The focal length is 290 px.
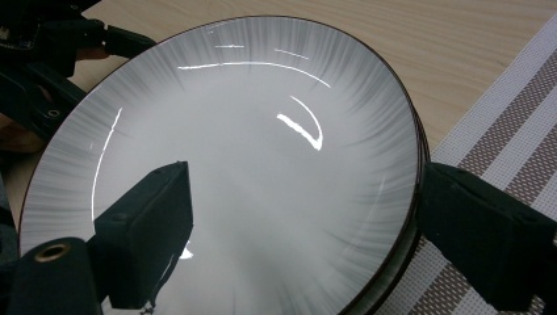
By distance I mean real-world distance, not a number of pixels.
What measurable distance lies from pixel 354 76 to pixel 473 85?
77 millimetres

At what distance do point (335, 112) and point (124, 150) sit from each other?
14.3cm

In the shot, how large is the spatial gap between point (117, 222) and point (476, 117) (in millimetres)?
185

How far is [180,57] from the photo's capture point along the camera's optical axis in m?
0.203

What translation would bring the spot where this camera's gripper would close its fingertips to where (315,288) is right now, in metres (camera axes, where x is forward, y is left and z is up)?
(0.003, -0.007, -0.047)

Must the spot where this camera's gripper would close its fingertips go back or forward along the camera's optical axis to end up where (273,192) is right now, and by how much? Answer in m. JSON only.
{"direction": "forward", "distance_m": 0.052}

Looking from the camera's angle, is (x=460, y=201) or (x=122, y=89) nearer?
(x=460, y=201)

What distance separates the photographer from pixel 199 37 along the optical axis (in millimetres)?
200

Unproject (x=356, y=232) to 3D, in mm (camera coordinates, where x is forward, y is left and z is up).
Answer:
(128, -35, -34)

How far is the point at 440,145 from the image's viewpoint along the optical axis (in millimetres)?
160

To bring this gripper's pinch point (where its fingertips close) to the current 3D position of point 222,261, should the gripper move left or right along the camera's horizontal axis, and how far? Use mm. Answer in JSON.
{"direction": "left", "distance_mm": 37}

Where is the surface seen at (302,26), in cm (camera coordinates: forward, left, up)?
(18.3, -1.6, 8.4)

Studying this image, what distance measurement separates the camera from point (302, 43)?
0.186 meters

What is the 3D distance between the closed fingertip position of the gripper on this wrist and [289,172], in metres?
0.056

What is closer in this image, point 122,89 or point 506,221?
point 506,221

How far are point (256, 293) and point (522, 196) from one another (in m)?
0.133

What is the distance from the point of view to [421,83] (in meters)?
0.187

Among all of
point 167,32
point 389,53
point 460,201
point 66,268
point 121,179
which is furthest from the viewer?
point 167,32

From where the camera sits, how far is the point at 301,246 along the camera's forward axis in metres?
0.137

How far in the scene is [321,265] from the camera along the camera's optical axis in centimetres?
12.5

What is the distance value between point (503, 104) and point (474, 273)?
0.137 meters

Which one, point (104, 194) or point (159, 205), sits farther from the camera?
point (104, 194)

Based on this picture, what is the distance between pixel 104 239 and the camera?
0.061m

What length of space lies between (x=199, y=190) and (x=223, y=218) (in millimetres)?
26

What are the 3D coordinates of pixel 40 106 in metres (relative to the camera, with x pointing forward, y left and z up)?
(0.171, 0.144, 0.030)

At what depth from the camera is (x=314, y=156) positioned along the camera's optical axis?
6.66 inches

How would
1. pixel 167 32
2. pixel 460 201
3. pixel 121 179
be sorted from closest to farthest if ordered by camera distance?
1. pixel 460 201
2. pixel 121 179
3. pixel 167 32
